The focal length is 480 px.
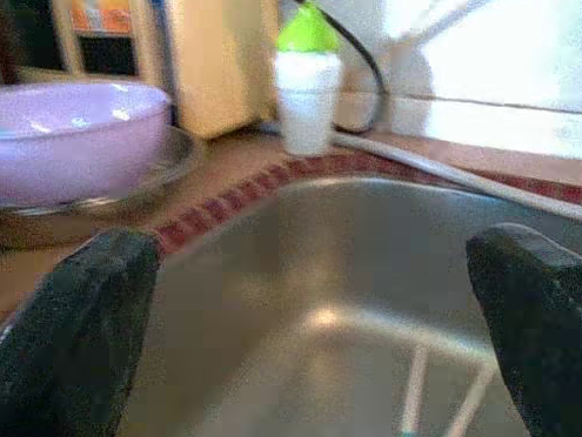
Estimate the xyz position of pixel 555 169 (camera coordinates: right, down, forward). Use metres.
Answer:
(0.204, -0.038, 0.366)

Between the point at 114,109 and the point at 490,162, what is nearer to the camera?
the point at 114,109

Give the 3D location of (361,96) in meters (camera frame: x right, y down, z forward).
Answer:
(0.065, -0.113, 0.438)

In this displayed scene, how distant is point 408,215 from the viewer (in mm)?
370

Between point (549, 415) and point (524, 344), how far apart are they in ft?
0.037

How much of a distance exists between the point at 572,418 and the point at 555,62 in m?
0.368

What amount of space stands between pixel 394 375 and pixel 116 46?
33.7 cm

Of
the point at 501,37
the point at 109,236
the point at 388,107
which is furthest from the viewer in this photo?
the point at 388,107

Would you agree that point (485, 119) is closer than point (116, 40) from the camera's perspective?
No

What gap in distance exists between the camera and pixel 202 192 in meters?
0.321

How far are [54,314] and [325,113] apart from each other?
0.329m

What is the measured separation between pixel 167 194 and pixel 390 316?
222 mm

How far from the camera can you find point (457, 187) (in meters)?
0.348

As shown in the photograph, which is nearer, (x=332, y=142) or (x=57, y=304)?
(x=57, y=304)

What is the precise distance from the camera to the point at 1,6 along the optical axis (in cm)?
41.6

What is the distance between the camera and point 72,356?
62 mm

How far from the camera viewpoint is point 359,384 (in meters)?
0.369

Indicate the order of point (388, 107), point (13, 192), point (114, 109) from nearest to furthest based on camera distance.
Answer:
point (13, 192) → point (114, 109) → point (388, 107)

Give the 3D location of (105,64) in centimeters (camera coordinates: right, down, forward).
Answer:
(-14.9, -12.4, 37.1)

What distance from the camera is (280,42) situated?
35.8 cm

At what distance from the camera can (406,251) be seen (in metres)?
0.381

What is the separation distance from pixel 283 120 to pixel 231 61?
64 mm

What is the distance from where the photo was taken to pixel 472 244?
0.330 ft
